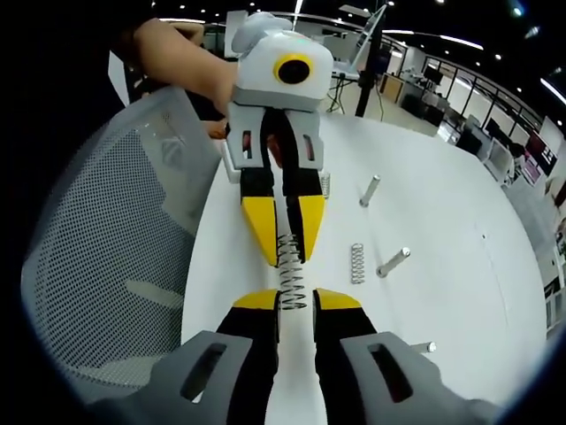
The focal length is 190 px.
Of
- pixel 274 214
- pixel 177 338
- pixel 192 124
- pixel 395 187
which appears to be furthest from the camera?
pixel 395 187

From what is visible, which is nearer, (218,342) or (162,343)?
(218,342)

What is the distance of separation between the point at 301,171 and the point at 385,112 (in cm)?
409.4

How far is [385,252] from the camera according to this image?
230 millimetres

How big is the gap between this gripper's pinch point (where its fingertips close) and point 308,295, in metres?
0.073

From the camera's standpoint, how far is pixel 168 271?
0.612ft

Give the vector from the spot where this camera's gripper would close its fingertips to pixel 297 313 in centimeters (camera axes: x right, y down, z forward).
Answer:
(0.3, 4.8, 4.8)

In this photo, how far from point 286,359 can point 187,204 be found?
0.235 meters

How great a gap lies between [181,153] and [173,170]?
0.110ft

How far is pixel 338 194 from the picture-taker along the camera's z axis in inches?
11.61

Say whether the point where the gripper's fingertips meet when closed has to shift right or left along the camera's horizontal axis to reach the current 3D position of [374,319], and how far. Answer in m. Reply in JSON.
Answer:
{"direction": "right", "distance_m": 0.092}

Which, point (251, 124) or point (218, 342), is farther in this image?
point (251, 124)

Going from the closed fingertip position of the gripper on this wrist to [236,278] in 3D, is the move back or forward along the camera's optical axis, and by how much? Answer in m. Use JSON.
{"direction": "forward", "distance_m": 0.067}

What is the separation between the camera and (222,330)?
0.204 feet

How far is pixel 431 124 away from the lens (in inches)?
140.32

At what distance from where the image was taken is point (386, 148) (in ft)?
1.414

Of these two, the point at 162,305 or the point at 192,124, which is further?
the point at 192,124

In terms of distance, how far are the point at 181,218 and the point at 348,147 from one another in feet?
1.198

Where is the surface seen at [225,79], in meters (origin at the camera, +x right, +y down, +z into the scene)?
(-0.070, -0.140, 0.159)

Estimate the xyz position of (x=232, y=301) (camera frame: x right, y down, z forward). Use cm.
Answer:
(-6.2, 9.9, 17.5)

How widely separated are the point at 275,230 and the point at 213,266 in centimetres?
12.0

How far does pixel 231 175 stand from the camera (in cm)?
12.8

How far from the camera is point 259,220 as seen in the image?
4.79 inches

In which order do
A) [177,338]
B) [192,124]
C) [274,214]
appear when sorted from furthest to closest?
1. [192,124]
2. [177,338]
3. [274,214]

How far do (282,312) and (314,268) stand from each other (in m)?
0.063

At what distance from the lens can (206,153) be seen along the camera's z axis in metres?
0.295

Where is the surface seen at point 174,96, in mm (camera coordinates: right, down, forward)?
(-183, -177, 214)
